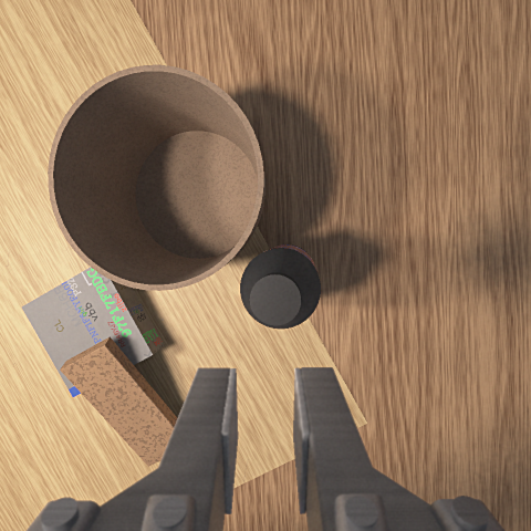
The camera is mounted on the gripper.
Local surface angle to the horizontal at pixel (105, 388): 18°
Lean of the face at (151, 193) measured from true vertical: 90°
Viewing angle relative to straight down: 7°
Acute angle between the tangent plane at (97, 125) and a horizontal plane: 85°
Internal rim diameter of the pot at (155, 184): 14.4 centimeters
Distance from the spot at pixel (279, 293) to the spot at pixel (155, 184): 21.4 centimeters
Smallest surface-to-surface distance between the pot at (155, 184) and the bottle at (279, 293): 1.0 centimeters
